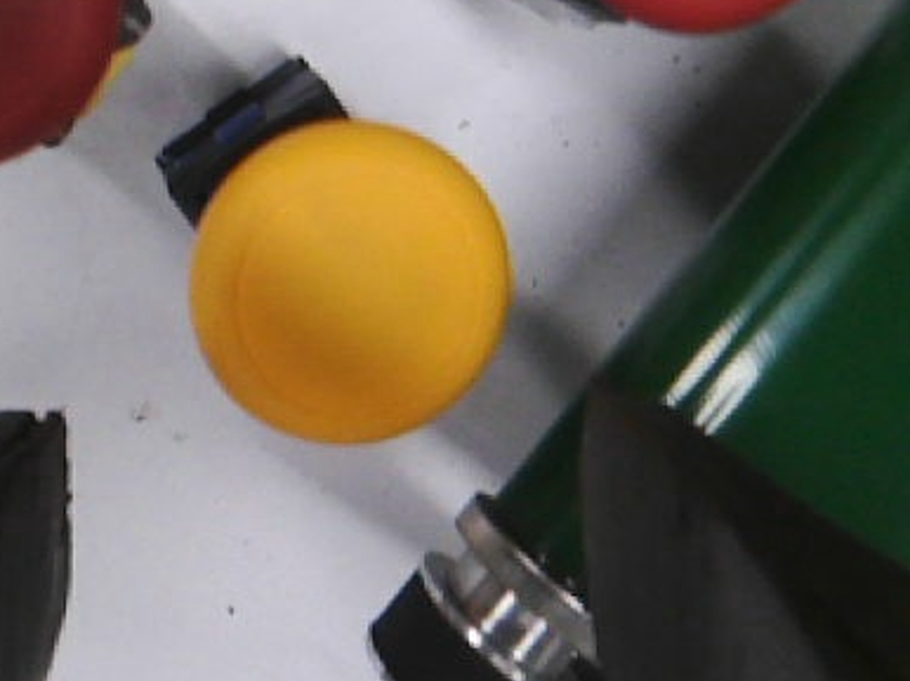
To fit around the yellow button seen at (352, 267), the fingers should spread 3.7cm.
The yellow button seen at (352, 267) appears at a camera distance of 13.3cm.
